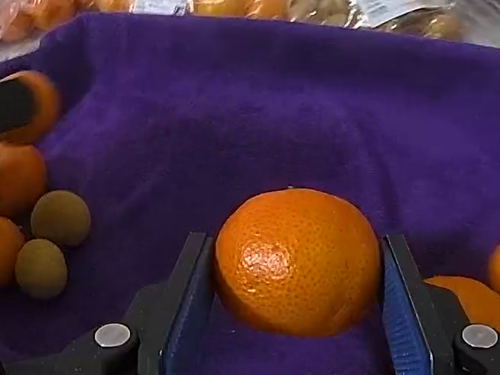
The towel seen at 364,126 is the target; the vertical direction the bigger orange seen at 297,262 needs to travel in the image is up.
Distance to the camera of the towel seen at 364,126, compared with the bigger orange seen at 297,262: farther.
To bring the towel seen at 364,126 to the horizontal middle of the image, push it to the left.
